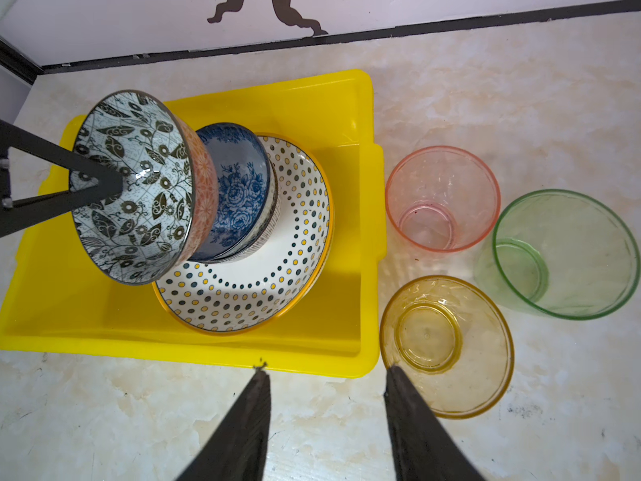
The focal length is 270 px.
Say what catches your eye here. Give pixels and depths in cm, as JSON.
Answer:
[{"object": "blue floral bowl", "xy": [235, 187], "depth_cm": 28.1}, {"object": "yellow plastic bin", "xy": [161, 346], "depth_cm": 22.3}]

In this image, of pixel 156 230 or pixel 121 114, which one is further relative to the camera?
pixel 156 230

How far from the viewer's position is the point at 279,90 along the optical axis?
0.860ft

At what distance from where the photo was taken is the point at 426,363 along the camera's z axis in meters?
0.259

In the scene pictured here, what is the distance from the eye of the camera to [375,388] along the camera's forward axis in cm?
26.7

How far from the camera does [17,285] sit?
0.914ft

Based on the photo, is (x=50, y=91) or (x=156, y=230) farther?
(x=50, y=91)

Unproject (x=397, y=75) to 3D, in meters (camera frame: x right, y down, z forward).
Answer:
(0.102, -0.207, 0.350)

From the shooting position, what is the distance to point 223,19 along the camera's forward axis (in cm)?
42.9

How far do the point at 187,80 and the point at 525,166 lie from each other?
49.9cm

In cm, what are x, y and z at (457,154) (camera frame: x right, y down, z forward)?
(11.2, -6.6, 21.5)

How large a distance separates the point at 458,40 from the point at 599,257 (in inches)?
11.76

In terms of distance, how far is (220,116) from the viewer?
0.971 feet

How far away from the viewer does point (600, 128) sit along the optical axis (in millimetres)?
274

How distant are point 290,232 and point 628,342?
31.4cm

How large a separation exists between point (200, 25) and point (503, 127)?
19.17 inches

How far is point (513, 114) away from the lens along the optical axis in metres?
0.299

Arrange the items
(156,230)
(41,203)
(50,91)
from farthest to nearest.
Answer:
(50,91) → (156,230) → (41,203)
